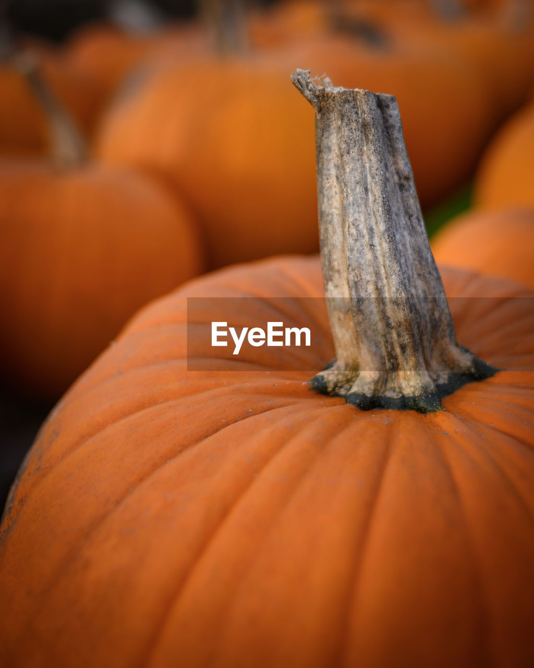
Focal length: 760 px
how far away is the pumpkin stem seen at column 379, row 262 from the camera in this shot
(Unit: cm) 23.0 cm
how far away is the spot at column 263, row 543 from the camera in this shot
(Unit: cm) 19.5 cm
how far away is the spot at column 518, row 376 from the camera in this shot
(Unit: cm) 23.8 cm
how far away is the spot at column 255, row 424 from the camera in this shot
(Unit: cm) 22.0 cm
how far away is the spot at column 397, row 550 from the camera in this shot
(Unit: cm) 19.0 cm
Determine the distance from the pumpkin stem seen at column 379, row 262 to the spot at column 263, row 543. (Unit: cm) 9.0 cm
